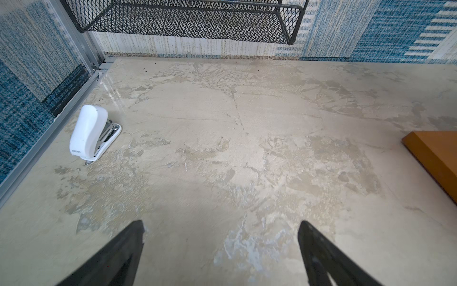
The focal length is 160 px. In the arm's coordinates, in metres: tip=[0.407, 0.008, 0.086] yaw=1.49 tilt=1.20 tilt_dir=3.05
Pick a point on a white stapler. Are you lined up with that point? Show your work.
White stapler: pixel (89, 131)
Where the gripper would land if lowered vertically: (218, 251)
Offset right in the picture ≈ -0.152 m
Offset up in the picture ≈ 0.104 m
Picture right, in the arm's axes = (cos(yaw), sin(yaw)) = (cos(1.49), sin(1.49)) = (0.081, 0.997)
Picture up, in the arm's axes = (-sin(yaw), cos(yaw)) = (-0.997, 0.081)
Move = offset right × picture right + offset up × picture up = -0.152 × (0.081, 0.997) + 0.104 × (-0.997, 0.081) = (-0.116, -0.143) m
Target = tip + move = (0.407, 0.008) + (-0.116, -0.143) = (0.291, -0.135) m
Length of the move = √((-0.116)² + (-0.143)²) = 0.184 m
Lined up (within 0.02 m)? 0.184 ≥ 0.02, so no
